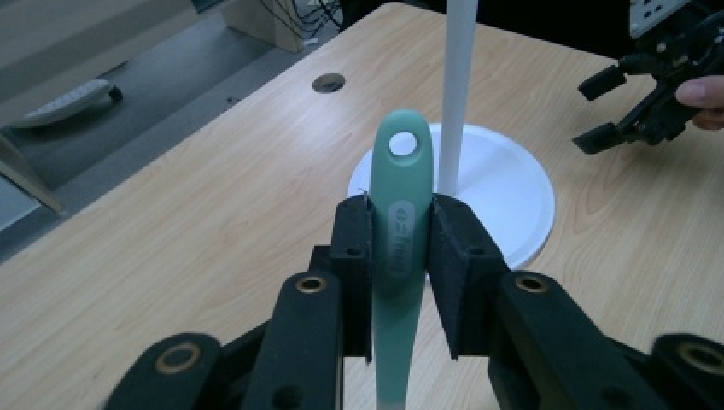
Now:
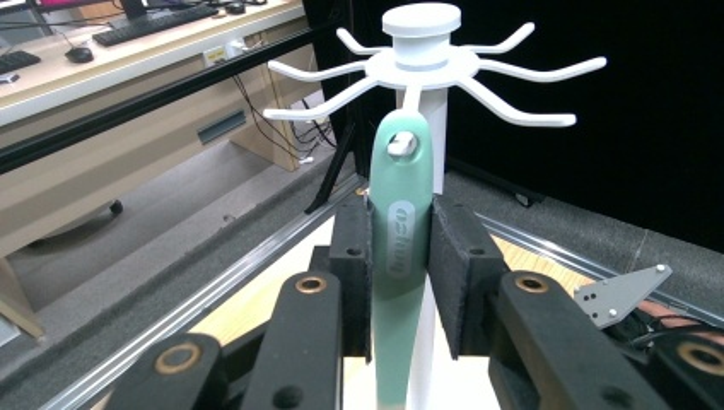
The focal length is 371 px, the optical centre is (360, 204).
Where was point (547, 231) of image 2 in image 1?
hidden
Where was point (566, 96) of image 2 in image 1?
out of view
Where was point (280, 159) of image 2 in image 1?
[283, 39]
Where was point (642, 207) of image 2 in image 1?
hidden
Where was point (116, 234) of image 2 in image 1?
[120, 120]
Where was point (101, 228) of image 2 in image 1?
[103, 114]
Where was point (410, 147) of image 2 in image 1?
moved
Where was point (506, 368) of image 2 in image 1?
on the gripper
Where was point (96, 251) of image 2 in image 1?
[102, 136]
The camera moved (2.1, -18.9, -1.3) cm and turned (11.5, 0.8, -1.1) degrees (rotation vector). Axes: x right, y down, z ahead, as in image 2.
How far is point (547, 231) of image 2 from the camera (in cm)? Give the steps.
In image 1: hidden, so can't triangulate
Depth ≈ 138.7 cm
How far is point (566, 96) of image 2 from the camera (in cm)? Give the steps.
In image 1: out of view, so can't triangulate
Depth ≈ 110.2 cm
